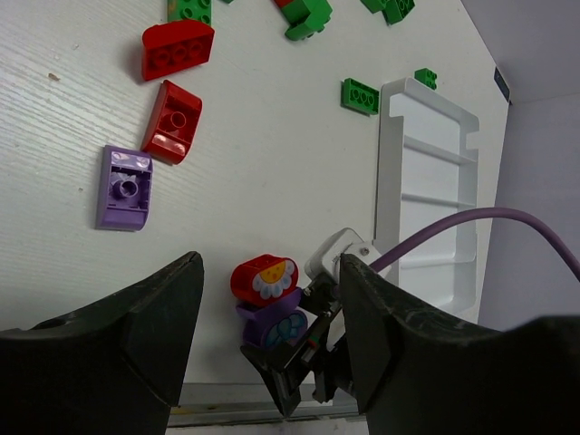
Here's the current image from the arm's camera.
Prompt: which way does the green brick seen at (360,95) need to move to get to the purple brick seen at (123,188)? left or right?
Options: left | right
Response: left

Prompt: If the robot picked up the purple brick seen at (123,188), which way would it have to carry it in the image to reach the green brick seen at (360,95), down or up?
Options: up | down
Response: up

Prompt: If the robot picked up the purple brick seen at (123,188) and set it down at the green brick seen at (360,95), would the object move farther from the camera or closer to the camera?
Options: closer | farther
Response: farther

